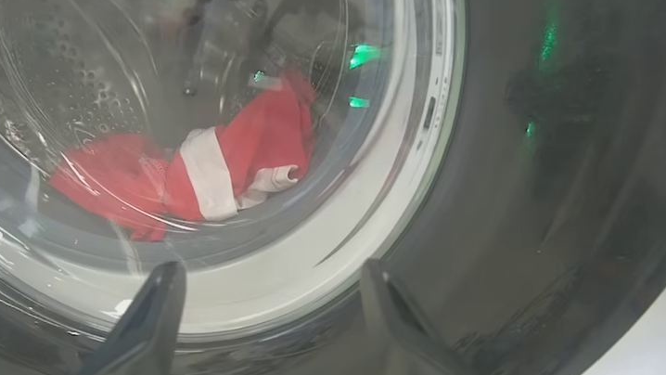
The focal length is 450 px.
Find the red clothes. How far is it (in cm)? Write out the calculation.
Location: (197, 174)
Opposite edges: (82, 206), (310, 125)
Size in the image = √((310 - 82)² + (206 - 125)²) = 242 px
True size ≈ 20.1 cm
Depth = focal length · true size / size in the image = 450 · 20.1 / 242 = 37.4 cm
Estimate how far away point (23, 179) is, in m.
0.357
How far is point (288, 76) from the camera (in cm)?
36.4
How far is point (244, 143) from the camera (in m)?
0.396
